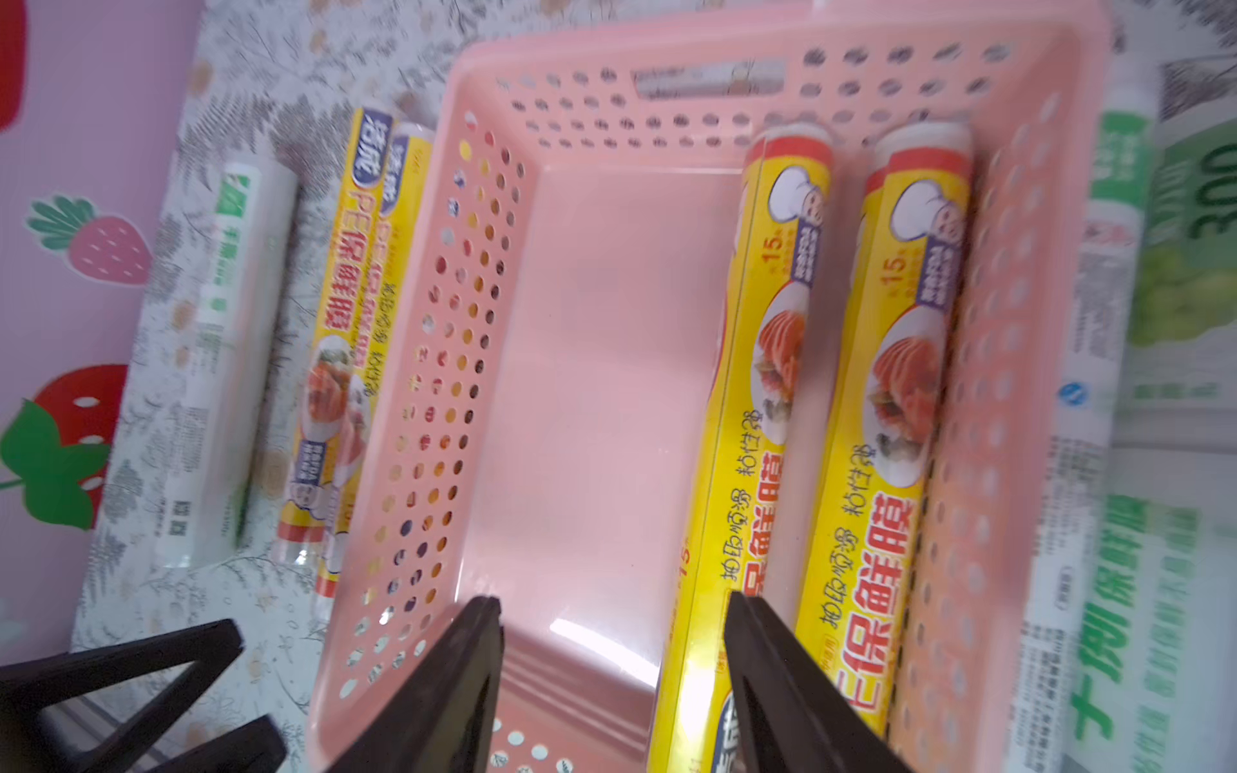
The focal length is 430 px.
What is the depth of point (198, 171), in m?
0.440
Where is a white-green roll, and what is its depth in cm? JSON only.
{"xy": [214, 367], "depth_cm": 33.0}
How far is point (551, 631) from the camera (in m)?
0.258
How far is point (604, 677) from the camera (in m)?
0.245
